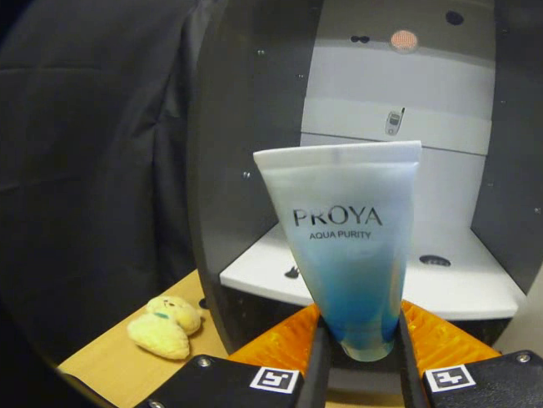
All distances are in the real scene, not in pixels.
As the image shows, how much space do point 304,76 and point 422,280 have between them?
1.305ft

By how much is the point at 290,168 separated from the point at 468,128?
1.402 ft

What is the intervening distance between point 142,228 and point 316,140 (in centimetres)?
73.6

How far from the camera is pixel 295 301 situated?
25.2 cm

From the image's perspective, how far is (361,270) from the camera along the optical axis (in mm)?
82

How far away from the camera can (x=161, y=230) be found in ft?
3.14

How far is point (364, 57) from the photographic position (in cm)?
38.7

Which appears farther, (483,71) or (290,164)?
(483,71)

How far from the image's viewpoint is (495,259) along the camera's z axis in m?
0.27

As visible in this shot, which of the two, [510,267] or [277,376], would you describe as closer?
[277,376]

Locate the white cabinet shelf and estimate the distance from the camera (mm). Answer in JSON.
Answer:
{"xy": [460, 283], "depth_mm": 240}

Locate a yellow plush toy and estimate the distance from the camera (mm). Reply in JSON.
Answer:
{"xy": [165, 327], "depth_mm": 459}

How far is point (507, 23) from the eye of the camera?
0.21 meters

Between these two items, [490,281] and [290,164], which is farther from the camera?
[490,281]

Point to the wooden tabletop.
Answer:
(119, 366)

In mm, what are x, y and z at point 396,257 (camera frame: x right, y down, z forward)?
(39, 21, 80)

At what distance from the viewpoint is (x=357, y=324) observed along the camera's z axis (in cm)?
10.1

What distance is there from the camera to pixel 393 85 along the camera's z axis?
37.8 cm

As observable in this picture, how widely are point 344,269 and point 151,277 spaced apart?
102.8 cm

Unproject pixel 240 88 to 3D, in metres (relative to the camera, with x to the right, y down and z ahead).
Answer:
(-0.041, -0.135, 0.266)

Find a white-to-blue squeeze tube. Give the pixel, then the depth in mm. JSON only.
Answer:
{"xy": [351, 241], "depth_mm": 77}
